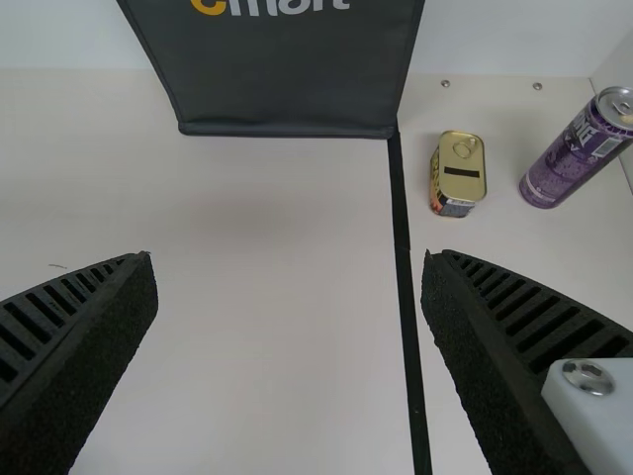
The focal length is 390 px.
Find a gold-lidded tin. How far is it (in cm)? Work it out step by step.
Location: (458, 162)
Edges: (458, 132), (458, 217)
Size in the image = 217 - 132 = 85 px
Actual size ~ 10.7 cm
Distance from the camera = focal length * actual size / size in the image = 390 * 10.7 / 85 = 49.1 cm
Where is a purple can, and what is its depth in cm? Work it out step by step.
Location: (598, 134)
Edges: (564, 131), (602, 167)
Size in the image = sqrt((602 - 564)**2 + (167 - 131)**2) = 52 px
Actual size ~ 5.4 cm
Distance from the camera = focal length * actual size / size in the image = 390 * 5.4 / 52 = 40.5 cm
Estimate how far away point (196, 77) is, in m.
0.450
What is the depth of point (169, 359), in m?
0.412
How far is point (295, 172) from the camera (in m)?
0.513
